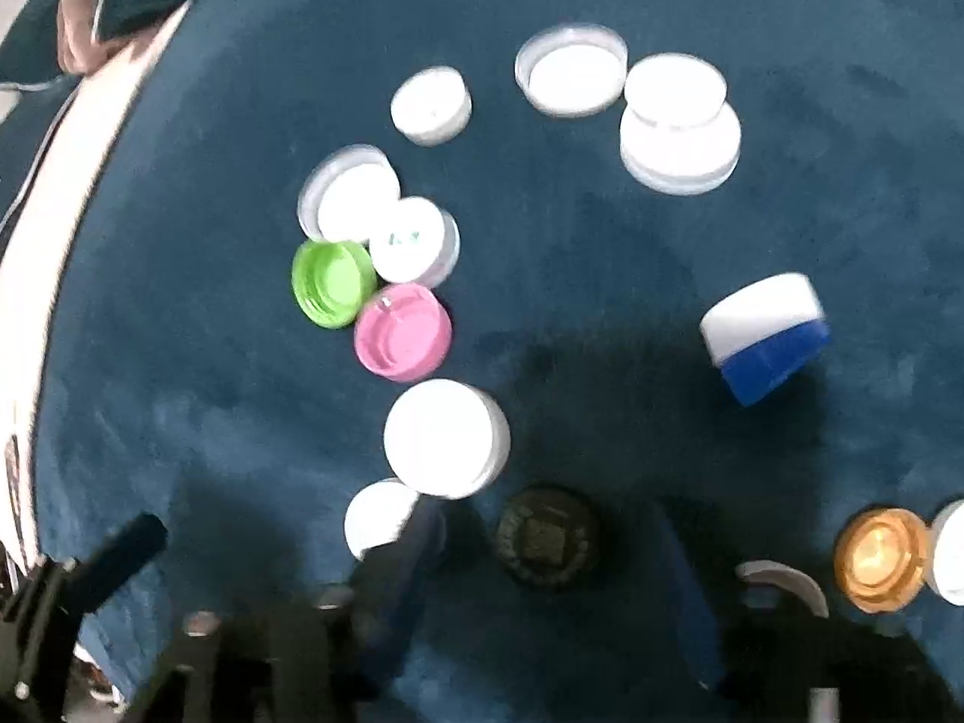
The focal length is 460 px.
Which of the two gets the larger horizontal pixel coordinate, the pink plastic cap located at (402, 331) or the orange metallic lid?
The orange metallic lid
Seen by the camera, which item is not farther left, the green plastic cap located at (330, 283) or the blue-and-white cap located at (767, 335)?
The blue-and-white cap
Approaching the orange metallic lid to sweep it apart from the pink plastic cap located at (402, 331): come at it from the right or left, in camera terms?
Left
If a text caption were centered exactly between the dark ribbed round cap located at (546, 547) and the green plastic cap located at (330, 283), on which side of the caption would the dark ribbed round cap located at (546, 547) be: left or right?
Right
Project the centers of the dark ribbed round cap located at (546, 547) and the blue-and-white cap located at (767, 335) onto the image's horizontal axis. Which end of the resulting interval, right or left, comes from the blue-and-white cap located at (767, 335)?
Right
